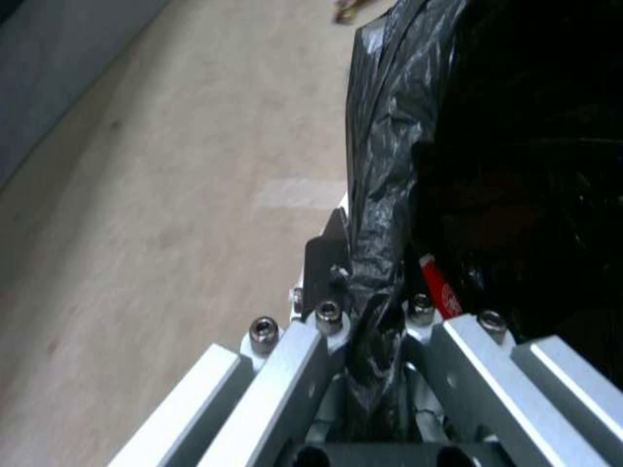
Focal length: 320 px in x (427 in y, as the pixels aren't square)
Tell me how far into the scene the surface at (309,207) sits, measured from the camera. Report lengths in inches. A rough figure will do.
20
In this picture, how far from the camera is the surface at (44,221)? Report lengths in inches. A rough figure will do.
23
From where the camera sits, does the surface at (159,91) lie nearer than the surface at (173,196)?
no
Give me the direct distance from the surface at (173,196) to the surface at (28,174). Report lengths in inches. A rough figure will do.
13
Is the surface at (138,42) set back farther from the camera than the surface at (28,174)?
yes
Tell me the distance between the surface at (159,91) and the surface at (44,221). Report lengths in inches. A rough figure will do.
11
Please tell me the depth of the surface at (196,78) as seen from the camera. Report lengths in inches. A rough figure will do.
27
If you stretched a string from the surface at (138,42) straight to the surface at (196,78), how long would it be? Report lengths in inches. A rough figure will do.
8
